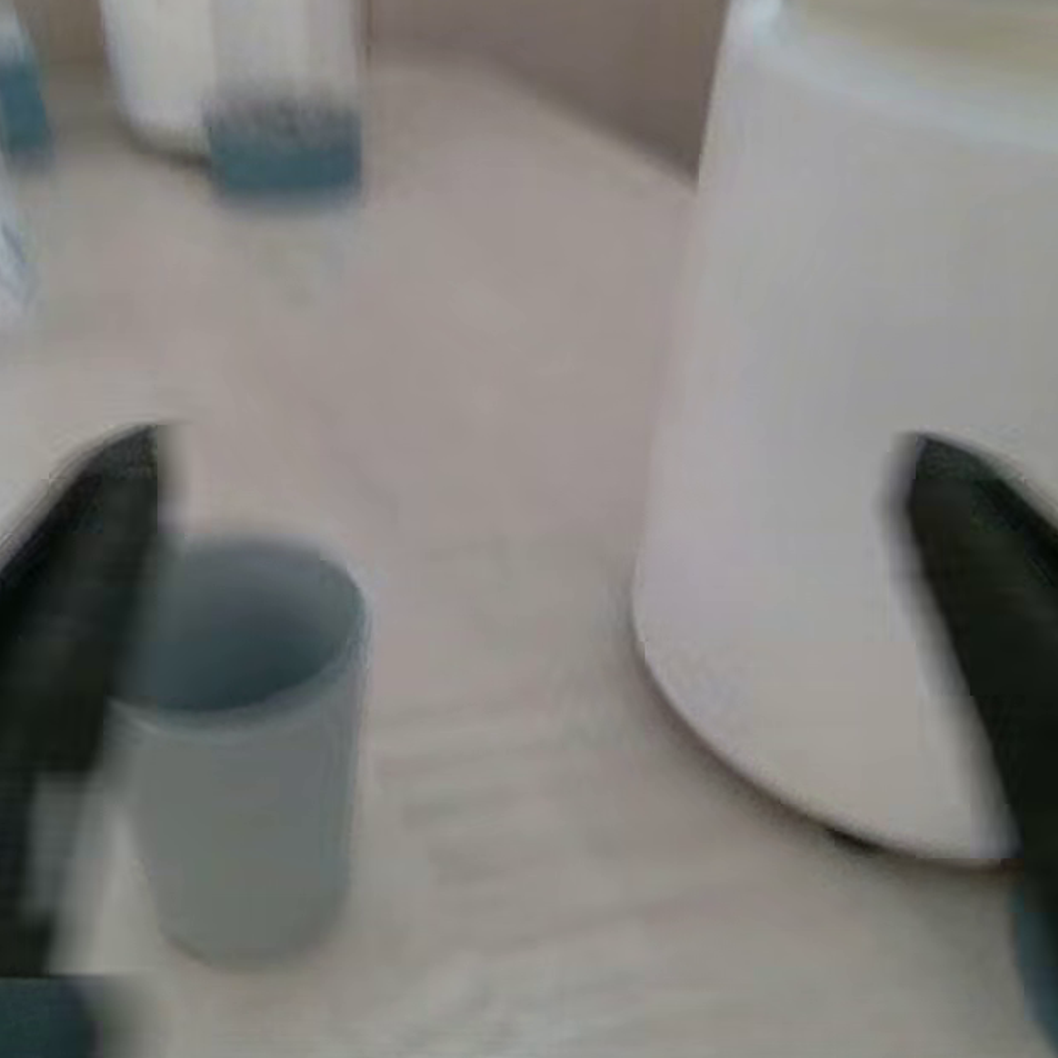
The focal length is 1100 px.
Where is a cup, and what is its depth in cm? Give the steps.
Position in the image: (251, 854)
Edges: (219, 960), (251, 536)
Size in pixels = √((251 - 219)² + (960 - 536)²) = 425 px
True size ≈ 12.4 cm
Distance from the camera = focal length × true size / size in pixels = 1100 × 12.4 / 425 = 32.1 cm
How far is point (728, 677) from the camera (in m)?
0.367
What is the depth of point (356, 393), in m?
0.603
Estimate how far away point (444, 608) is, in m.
0.457
